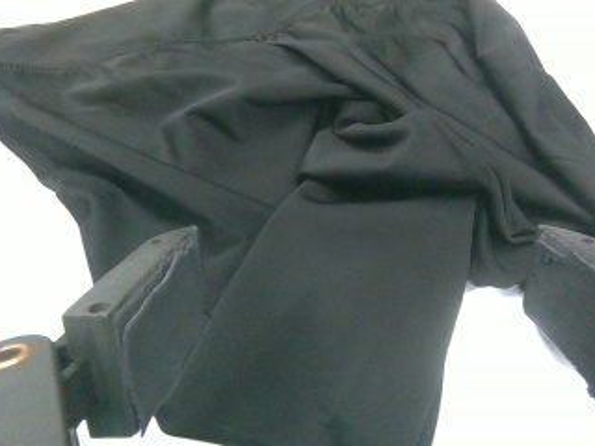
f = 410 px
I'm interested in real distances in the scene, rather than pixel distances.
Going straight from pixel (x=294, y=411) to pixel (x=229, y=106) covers 149 mm.
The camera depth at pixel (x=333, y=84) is 227 mm.
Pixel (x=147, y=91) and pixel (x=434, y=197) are 159 mm apart.
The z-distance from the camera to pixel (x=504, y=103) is 234 mm.
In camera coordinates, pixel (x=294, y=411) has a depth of 138 mm.
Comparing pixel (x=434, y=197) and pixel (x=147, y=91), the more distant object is pixel (x=147, y=91).
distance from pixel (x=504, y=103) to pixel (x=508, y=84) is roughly 13 mm
